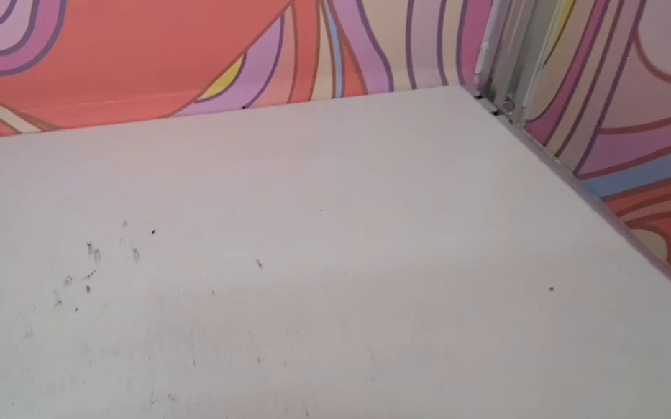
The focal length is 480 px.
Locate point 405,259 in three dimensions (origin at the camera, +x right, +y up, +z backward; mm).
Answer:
(35, -27, -286)

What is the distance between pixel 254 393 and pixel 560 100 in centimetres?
36.7

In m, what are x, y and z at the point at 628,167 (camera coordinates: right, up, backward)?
(0.197, 0.025, -0.403)

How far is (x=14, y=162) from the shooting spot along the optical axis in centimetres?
33.1

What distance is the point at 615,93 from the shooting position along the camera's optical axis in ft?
1.344

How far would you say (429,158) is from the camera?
14.47 inches

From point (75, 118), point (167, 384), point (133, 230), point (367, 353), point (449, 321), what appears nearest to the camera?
point (167, 384)

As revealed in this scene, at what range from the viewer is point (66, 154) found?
1.130 ft

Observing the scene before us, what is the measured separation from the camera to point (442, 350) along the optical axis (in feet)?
0.788

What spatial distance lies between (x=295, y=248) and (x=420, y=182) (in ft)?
0.341

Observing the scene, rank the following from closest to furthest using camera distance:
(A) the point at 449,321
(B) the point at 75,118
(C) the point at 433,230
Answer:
(A) the point at 449,321 → (C) the point at 433,230 → (B) the point at 75,118

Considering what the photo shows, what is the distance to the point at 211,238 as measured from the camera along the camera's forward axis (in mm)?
284

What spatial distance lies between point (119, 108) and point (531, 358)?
366 mm

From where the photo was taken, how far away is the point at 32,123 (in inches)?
15.68

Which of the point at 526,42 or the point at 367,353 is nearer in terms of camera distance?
the point at 367,353

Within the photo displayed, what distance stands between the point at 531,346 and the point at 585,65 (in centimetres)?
26.4

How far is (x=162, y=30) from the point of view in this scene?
39.8cm

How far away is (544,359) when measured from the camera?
24.2 cm

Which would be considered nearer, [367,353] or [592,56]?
[367,353]

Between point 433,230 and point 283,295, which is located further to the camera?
point 433,230

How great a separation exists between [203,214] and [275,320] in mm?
95

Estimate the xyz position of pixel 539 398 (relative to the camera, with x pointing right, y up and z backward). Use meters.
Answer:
(0.082, -0.076, -0.227)

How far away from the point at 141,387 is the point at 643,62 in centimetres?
37.5
